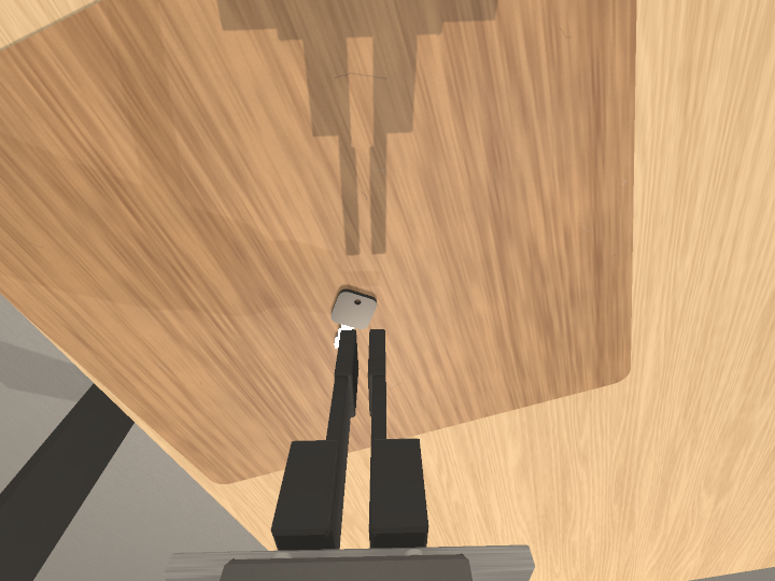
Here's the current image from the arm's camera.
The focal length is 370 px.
Going by the hand-eye camera, the hand must shift toward the spot at (515, 434) down.
Measured along the approach axis, the fingertips are short of the spot at (635, 136) by 2 inches.
Straight-line range from the fingertips to the spot at (418, 314): 2 inches.
The remaining forward travel before the fingers are even with the spot at (515, 434) is 2 inches.
